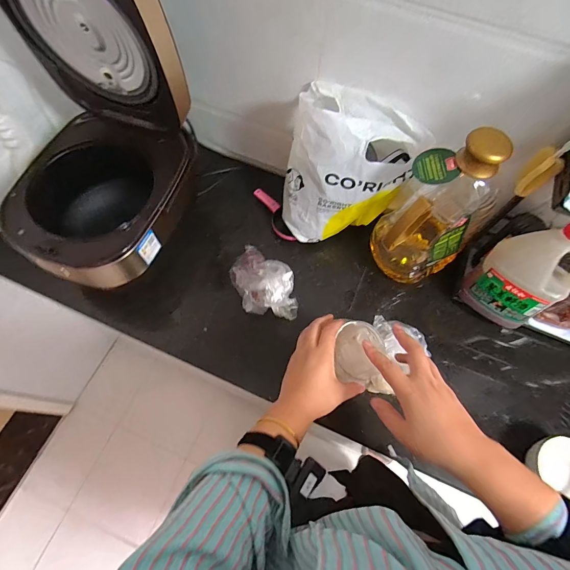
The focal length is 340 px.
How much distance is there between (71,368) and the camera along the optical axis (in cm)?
126.1

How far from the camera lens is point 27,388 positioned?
111.8cm

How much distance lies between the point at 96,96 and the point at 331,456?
52.88 inches

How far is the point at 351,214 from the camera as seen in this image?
0.723 metres

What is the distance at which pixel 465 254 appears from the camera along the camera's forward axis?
78.5 centimetres

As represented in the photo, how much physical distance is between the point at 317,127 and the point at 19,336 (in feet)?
3.535

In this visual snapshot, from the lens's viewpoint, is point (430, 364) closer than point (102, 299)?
Yes

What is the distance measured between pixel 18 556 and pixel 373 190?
159.5 centimetres

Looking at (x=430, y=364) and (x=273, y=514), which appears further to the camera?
(x=430, y=364)

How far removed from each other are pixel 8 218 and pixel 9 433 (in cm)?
109.3

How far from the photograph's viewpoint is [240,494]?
0.350 metres

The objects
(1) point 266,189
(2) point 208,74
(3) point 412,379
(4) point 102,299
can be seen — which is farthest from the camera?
(1) point 266,189

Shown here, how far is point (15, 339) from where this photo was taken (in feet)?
3.430

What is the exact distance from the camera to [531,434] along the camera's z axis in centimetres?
67.8

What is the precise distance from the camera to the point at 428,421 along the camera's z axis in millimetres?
393

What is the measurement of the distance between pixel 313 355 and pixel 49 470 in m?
1.292

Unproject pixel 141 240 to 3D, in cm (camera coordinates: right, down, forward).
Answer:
(-25.8, -8.0, 61.6)

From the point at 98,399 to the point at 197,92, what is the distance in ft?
3.873

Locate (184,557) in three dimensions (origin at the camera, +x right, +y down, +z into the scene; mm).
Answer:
(-85, 230, 288)

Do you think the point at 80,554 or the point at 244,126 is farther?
the point at 80,554

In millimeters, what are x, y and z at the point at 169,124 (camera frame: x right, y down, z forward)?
(-210, -291, 624)

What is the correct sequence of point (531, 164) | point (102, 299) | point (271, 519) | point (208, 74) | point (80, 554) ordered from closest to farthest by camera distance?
point (271, 519) → point (531, 164) → point (208, 74) → point (102, 299) → point (80, 554)

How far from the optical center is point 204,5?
0.616 m
